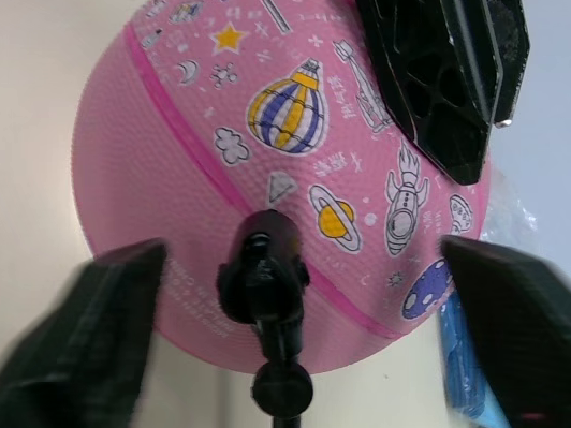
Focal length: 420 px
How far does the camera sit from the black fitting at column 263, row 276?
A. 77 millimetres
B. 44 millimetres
A. 77 millimetres

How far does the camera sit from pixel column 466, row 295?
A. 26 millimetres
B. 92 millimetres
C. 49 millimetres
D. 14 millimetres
B. 92 millimetres

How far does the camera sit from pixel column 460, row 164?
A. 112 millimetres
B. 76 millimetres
A. 112 millimetres

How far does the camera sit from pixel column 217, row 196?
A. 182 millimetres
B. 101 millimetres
B. 101 millimetres

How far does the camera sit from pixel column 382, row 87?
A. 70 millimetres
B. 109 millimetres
B. 109 millimetres

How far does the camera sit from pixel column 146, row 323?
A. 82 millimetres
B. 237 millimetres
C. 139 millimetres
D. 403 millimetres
A. 82 millimetres

